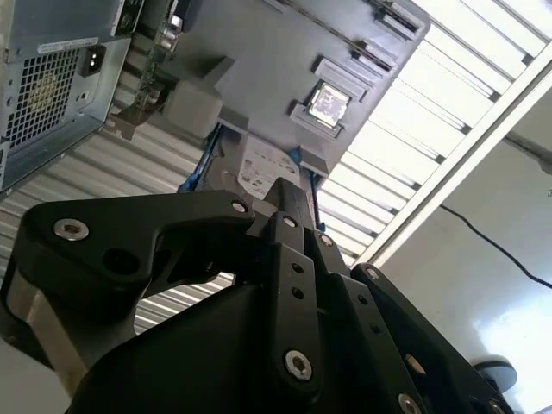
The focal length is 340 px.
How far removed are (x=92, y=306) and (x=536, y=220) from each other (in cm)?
135.0

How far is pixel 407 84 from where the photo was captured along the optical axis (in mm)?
337

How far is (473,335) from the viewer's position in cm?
159.1

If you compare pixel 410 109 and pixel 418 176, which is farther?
pixel 418 176

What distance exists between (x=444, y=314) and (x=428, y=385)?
1640 millimetres

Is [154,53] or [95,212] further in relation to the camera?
[154,53]

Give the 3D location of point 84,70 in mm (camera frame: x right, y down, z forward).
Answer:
(-160, -114, 282)

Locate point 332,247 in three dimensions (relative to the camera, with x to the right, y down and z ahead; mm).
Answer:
(21, 15, 123)

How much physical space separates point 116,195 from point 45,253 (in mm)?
374

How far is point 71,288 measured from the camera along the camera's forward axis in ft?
0.214

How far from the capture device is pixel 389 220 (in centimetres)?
42.1

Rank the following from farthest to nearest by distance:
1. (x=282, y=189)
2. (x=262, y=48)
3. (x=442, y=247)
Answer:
(x=442, y=247), (x=262, y=48), (x=282, y=189)

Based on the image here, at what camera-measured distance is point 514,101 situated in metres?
0.347

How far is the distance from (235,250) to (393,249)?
1.225 ft

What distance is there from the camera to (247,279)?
107 mm

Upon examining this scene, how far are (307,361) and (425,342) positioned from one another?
0.045 meters

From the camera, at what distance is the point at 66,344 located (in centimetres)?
6.3

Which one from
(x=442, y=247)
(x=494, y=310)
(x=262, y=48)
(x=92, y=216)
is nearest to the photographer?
(x=92, y=216)

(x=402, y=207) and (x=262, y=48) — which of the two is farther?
(x=402, y=207)

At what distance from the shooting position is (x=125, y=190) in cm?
40.3

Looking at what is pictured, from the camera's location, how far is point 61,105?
27.7 centimetres

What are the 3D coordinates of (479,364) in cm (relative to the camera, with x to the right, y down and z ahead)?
(104.4, 81.0, 173.0)

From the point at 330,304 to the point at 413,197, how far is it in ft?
1.133
